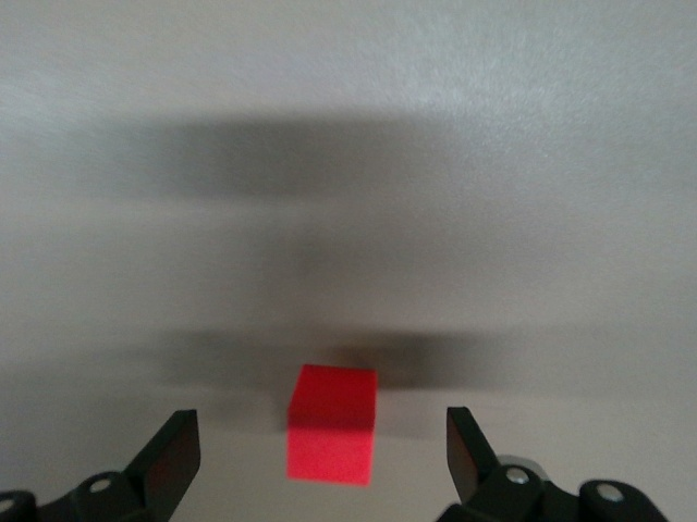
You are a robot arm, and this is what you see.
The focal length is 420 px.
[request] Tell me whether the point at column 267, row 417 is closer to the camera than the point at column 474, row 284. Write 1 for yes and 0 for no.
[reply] 0
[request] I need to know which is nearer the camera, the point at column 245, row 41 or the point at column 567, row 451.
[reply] the point at column 245, row 41
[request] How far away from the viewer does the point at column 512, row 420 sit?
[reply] 19.6 cm
